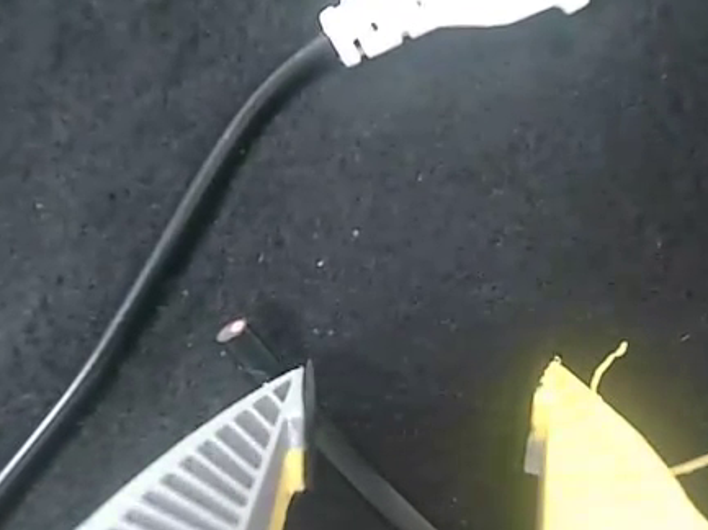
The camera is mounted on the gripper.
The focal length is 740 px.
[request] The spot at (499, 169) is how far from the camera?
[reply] Around 4.8 inches
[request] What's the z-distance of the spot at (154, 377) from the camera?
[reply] Around 4.7 inches
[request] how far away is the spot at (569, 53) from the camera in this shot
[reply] Around 4.8 inches
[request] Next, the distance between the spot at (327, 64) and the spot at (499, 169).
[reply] Around 1.3 inches
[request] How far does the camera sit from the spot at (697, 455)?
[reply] Around 5.2 inches
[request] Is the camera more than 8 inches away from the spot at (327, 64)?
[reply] No
